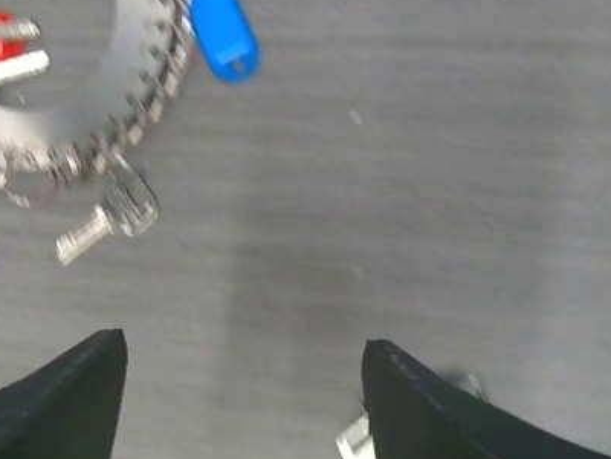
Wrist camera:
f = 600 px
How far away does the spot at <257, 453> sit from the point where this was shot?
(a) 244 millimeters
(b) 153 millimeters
a
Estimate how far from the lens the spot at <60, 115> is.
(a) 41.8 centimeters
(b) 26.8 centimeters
b
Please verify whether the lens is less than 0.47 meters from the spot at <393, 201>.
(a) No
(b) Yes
b
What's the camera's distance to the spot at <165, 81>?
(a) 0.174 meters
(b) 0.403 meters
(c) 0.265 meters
c
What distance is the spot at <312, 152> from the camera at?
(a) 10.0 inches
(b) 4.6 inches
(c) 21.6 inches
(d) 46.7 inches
a
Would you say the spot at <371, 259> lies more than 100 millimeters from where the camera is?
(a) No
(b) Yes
b
